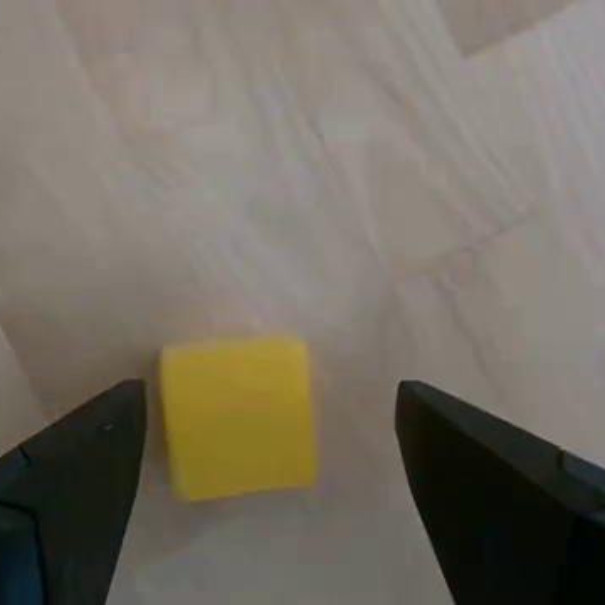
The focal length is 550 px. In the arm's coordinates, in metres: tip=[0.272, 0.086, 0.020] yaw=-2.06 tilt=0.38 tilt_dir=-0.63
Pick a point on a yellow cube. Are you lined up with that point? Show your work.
Yellow cube: pixel (234, 384)
Where the gripper would land: (267, 388)
Gap right in the picture ~ -0.008 m
Gap up in the picture ~ 0.002 m
Picture right, in the arm's axes = (cos(yaw), sin(yaw)) = (cos(-2.06), sin(-2.06)) = (-0.470, -0.883)
Picture up, in the arm's axes = (-sin(yaw), cos(yaw)) = (0.883, -0.470)
Move = gap right * picture right + gap up * picture up = -0.008 * (-0.470, -0.883) + 0.002 * (0.883, -0.470) = (0.006, 0.006) m
New position = tip + move = (0.272, 0.086) + (0.006, 0.006) = (0.278, 0.092) m
Length of the move = sqrt(0.006**2 + 0.006**2) = 0.008 m
Lined up (within 0.02 m)? 0.008 < 0.02, so yes
